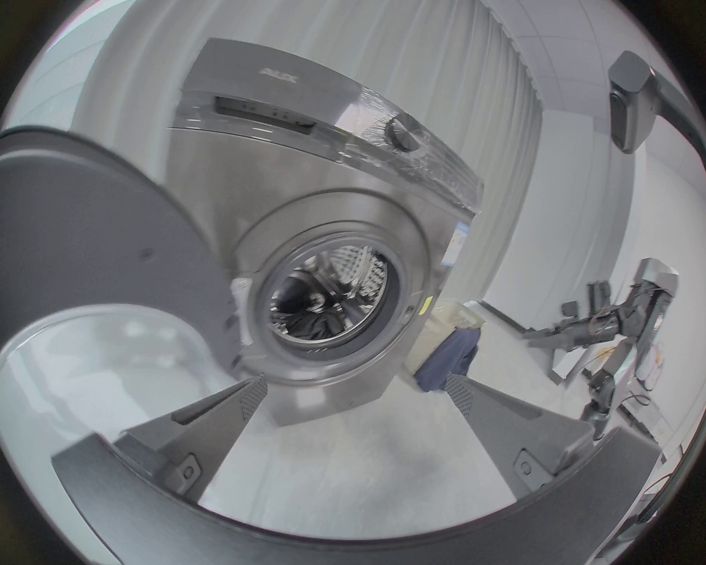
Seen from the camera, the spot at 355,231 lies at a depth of 11.8 inches.
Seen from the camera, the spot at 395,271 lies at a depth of 15.4 inches.
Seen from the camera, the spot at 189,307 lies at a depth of 5.2 inches.
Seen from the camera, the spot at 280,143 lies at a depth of 7.2 inches.
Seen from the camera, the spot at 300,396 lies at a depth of 17.3 inches.
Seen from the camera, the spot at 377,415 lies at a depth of 25.1 inches.
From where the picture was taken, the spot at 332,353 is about 18.1 inches away.
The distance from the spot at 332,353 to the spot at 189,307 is 14.7 inches.
